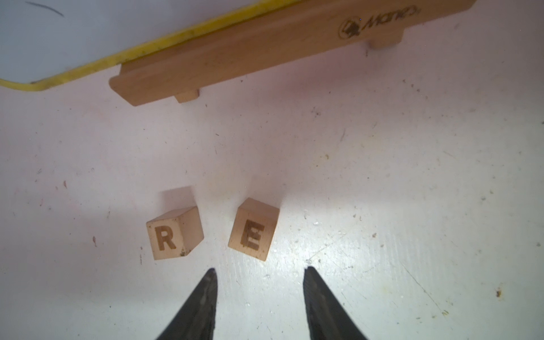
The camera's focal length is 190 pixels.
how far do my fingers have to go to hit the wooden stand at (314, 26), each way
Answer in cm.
right: 2.5, up: 10.5 and forward: 5.4
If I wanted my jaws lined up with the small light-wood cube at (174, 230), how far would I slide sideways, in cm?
left: 7.1
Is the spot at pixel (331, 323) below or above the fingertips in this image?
below
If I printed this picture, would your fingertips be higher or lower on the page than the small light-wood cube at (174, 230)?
lower
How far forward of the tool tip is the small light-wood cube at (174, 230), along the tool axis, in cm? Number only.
5.1
